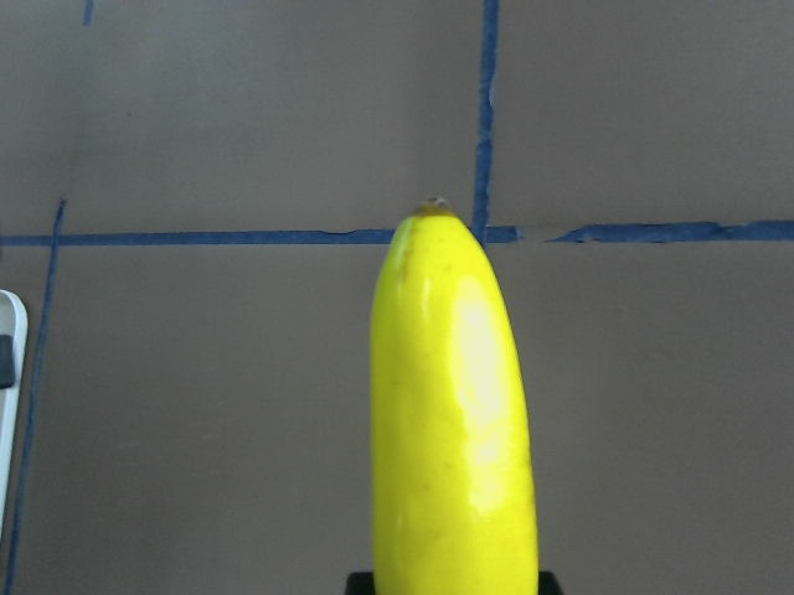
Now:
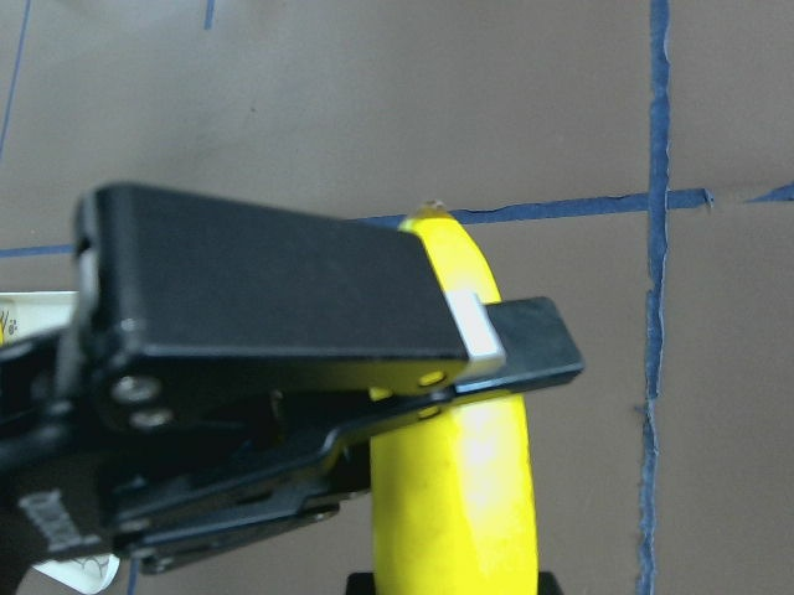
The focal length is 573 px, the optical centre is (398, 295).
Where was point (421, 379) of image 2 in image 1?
moved
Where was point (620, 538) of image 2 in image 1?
hidden
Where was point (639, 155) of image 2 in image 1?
[466, 192]
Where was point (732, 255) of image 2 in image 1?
[533, 288]
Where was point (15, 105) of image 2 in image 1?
out of view
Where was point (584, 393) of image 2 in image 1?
hidden
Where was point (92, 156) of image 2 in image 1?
out of view
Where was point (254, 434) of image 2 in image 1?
moved
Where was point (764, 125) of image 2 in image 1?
[564, 174]
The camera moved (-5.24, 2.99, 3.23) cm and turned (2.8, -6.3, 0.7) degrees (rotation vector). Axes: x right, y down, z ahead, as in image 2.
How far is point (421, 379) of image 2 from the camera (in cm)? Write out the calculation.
In image 1: it moved, so can't triangulate
Depth by eye ≈ 10.1 cm
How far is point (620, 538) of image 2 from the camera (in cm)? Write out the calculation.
In image 1: hidden, so can't triangulate
Depth by eye ≈ 28.7 cm
